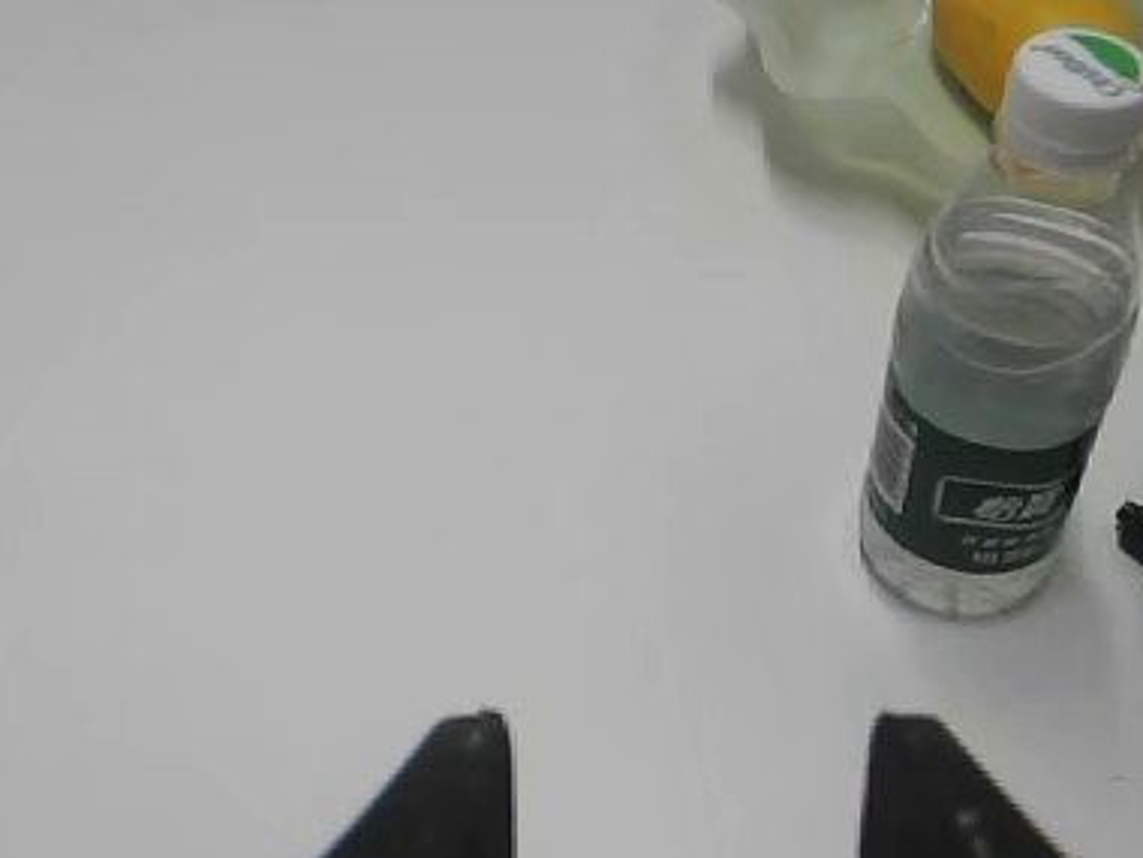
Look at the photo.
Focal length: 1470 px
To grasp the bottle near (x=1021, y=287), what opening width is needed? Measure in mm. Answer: 53 mm.
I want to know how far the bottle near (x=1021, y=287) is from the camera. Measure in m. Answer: 0.334 m.
